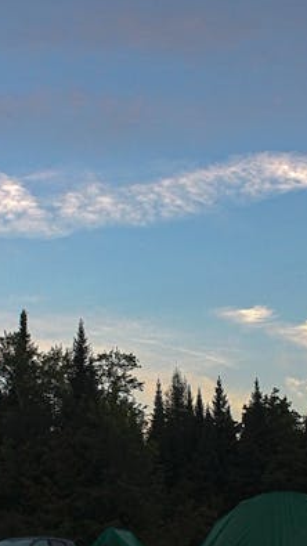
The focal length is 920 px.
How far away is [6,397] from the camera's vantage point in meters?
61.0

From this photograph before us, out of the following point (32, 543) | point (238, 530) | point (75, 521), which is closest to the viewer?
point (238, 530)

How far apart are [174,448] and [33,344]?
1213cm

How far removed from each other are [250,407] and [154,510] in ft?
55.2

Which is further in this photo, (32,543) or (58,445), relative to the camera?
(58,445)

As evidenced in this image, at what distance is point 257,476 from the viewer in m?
53.7

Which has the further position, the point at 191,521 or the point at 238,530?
the point at 191,521

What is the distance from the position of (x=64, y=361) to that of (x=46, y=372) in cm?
203

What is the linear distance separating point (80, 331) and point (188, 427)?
11038 millimetres

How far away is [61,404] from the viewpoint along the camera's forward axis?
172ft

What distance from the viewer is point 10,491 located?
47282 mm

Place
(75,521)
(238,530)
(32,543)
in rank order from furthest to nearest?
(75,521) > (32,543) > (238,530)

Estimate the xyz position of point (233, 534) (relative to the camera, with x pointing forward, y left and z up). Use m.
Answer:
(13.85, -1.22, -4.01)

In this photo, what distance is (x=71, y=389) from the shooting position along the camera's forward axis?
55245mm

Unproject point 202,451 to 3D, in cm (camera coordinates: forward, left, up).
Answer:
(5866, -317, -1152)

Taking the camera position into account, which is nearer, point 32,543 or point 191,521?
point 32,543

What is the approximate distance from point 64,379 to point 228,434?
11.4 meters

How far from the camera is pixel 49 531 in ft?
138

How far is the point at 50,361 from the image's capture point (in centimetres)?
6004

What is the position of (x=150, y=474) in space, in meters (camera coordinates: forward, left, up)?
(45.27, 0.16, -10.09)

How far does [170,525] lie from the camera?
43753 mm

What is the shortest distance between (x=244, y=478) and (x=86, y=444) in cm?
1392

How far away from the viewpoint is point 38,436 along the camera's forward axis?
1975 inches
